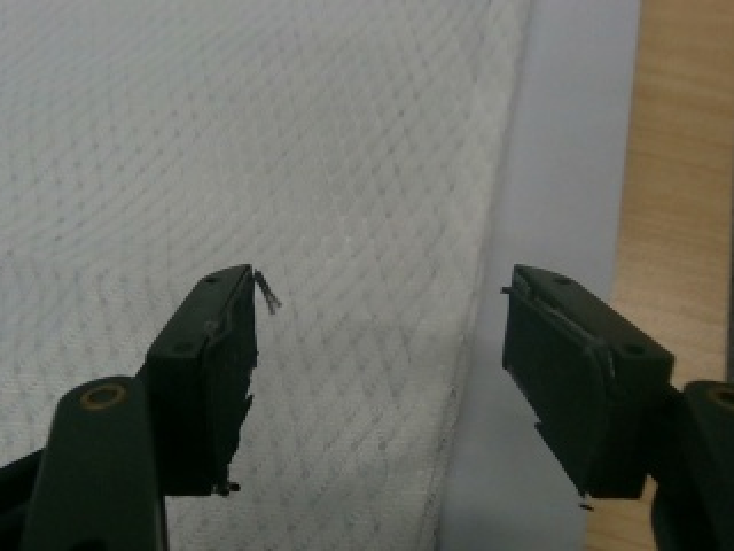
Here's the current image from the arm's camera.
depth from camera for point (x=1, y=285)
Report lengths in centimeters. Just the number. 14.7
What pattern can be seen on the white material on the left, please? A repeating diamond-like pattern
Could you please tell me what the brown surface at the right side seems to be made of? It seems to be made of wood or a wood-look material.
What's the length of the vector from point (x=317, y=290) to point (x=1, y=285) in centimeters? Just the number. 9.9
Length of the straight line joining the pale sheet at pixel (x=572, y=138) and point (x=599, y=249) in centimeters? Just the number. 3.6
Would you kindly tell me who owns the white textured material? The photo can't tell us that.
